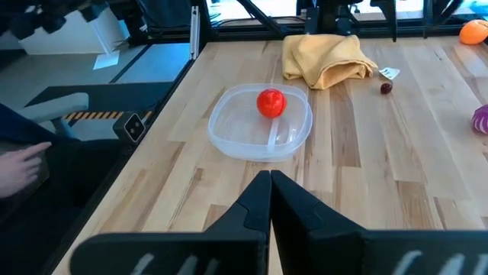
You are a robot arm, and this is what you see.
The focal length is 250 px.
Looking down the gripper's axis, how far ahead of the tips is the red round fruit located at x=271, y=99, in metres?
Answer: ~0.360 m.
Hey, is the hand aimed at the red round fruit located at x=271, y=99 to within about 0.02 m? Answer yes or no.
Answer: No.
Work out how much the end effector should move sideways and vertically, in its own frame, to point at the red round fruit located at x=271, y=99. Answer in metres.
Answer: Right by 0.033 m, down by 0.040 m.
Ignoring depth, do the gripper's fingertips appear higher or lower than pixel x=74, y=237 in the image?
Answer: Higher.
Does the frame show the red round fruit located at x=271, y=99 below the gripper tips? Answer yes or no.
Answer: No.
